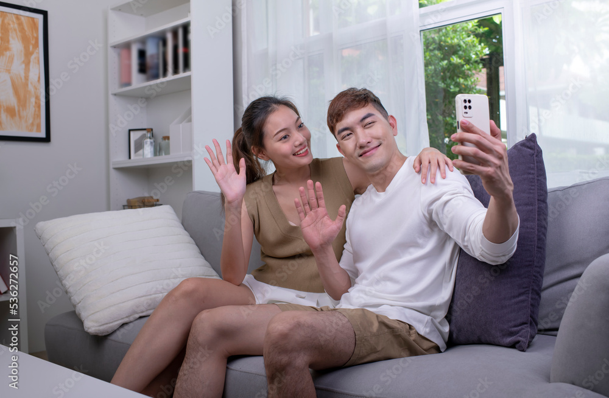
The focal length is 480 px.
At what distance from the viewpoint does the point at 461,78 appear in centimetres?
218

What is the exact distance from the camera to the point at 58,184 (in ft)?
9.50

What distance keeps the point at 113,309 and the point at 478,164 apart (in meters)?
1.24

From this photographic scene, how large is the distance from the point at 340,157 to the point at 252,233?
42 cm

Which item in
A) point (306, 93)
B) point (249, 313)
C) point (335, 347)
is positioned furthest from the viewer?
point (306, 93)

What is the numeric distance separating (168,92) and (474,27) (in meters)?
1.86

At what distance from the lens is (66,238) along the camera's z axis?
1.77m

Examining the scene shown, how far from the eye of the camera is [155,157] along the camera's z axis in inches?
109

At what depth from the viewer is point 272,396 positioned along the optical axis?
101 cm

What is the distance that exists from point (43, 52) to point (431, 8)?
2.22 m

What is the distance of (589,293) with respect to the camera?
86cm

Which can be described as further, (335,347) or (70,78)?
(70,78)

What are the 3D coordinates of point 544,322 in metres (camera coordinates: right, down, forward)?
(0.65, 0.34, 1.31)

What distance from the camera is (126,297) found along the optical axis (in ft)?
5.24

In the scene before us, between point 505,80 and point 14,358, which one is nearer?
point 14,358

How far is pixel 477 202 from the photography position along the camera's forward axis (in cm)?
115

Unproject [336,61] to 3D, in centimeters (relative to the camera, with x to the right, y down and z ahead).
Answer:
(16, -67, 235)

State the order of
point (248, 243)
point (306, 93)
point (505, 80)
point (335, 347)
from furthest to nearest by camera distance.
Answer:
point (306, 93) → point (505, 80) → point (248, 243) → point (335, 347)

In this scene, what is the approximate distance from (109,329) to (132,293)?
13 cm

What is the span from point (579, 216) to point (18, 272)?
7.50 feet

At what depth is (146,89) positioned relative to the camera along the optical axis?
2.98 meters

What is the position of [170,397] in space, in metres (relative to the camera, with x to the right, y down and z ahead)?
(-0.37, 0.55, 1.32)

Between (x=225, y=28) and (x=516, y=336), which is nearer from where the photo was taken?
(x=516, y=336)
